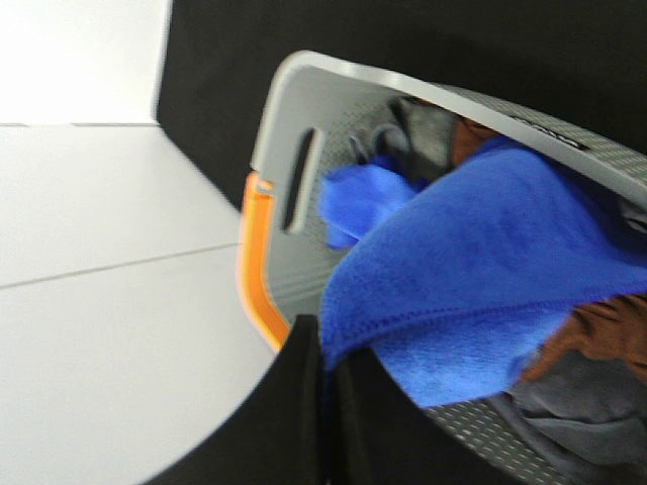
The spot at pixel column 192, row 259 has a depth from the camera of 76.5 centimeters.
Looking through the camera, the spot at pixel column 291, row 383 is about 8.5 centimeters away.
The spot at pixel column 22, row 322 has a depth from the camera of 58.8 centimeters.
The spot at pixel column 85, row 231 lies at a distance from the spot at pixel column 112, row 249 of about 5.6 centimeters.
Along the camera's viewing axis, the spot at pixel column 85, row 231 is 75.6 centimeters out.
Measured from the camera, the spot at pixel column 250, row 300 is 51.7 centimeters away.
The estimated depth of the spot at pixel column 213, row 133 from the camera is 93.8 centimeters.
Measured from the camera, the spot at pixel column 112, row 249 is 73.9 centimeters away.
